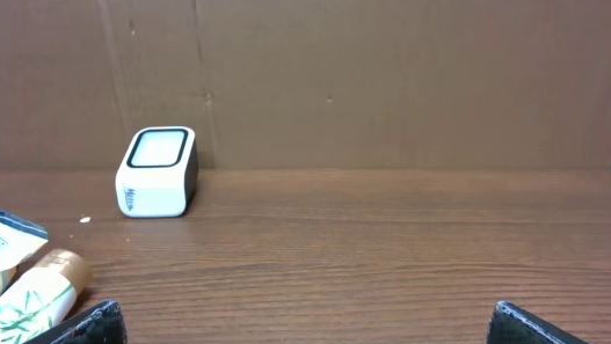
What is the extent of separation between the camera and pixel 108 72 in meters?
0.60

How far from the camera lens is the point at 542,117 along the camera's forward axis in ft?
1.98

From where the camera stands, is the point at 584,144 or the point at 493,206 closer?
the point at 493,206

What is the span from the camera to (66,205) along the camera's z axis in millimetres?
538

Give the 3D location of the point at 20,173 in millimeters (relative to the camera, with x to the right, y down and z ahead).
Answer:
(-498, 2, 649)

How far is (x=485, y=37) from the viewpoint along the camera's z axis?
556 millimetres

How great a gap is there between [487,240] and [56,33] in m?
0.68

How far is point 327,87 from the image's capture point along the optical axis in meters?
0.59

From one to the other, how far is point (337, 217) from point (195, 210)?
0.648 ft

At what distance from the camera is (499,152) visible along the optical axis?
2.059 feet

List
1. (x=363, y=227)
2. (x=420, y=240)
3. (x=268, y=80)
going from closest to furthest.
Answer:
1. (x=420, y=240)
2. (x=363, y=227)
3. (x=268, y=80)

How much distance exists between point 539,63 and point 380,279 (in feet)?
1.42

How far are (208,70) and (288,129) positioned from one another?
156mm

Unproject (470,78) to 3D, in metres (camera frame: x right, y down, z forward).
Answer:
(0.253, -0.144, 0.581)

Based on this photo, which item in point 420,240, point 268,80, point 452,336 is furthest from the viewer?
point 268,80

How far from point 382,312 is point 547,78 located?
0.47 m

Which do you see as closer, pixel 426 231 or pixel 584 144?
pixel 426 231

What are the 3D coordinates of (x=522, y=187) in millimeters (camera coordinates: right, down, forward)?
(329, 23, 568)

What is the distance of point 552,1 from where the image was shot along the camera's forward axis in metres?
0.53

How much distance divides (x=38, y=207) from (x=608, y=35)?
859 mm

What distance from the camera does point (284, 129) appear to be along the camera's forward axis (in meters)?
0.62

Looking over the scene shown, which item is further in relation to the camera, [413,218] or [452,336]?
[413,218]

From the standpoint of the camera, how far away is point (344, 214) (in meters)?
0.50
